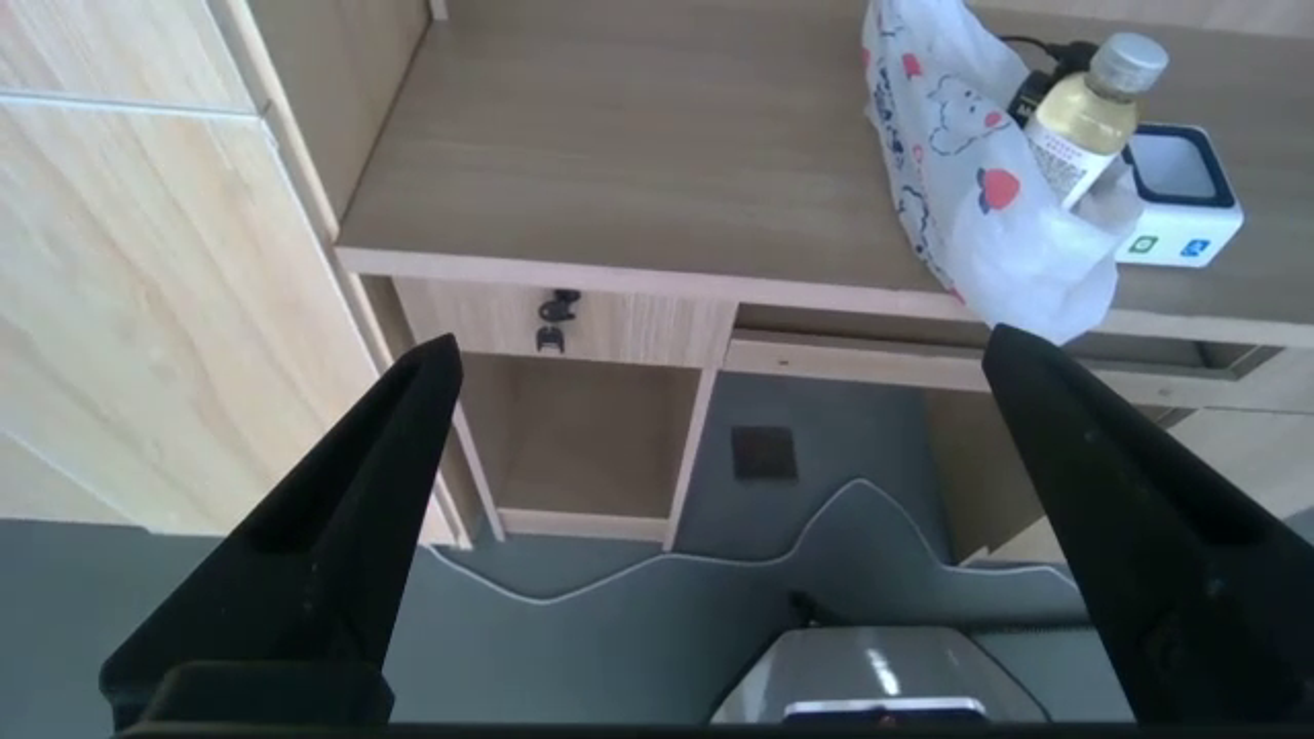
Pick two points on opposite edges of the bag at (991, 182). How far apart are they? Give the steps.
True size ≈ 27.6 cm
Endpoints: (865, 53), (1109, 302)
Size in pixels = sqrt((1109 - 865)^2 + (302 - 53)^2) = 349 px
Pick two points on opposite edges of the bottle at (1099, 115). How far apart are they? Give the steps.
True size ≈ 6.1 cm
Endpoints: (1060, 81), (1128, 141)
Size in pixels = sqrt((1128 - 1060)^2 + (141 - 81)^2) = 91 px
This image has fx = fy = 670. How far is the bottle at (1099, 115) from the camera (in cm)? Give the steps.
Distance from the camera = focal length * true size / size in pixels = 670 * 6.1 / 91 = 44.9 cm
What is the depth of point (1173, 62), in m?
0.742
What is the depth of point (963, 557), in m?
1.060
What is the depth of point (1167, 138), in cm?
55.4
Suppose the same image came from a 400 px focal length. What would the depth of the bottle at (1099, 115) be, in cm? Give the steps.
Distance from the camera = focal length * true size / size in pixels = 400 * 6.1 / 91 = 26.8 cm
